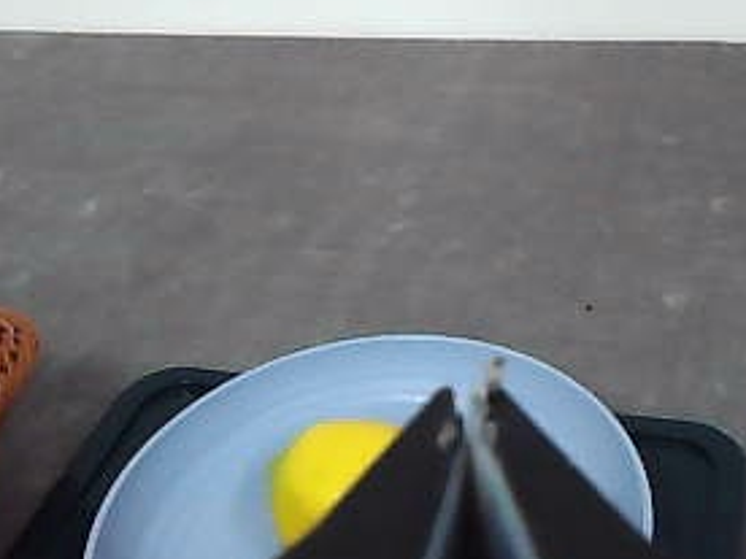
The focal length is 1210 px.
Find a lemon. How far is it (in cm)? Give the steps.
Location: (328, 457)
Edge pixels: (273, 513), (365, 422)
Size in pixels = sqrt((365 - 273)^2 + (513 - 422)^2) = 129 px
Actual size ≈ 4.4 cm
Depth = focal length * actual size / size in pixels = 1210 * 4.4 / 129 = 41.3 cm
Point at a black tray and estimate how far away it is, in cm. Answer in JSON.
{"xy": [701, 473], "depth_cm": 47.3}
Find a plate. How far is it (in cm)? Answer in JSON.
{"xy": [185, 533], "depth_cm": 45.7}
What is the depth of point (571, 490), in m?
0.105
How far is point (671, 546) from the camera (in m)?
0.445
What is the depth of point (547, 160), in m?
0.692
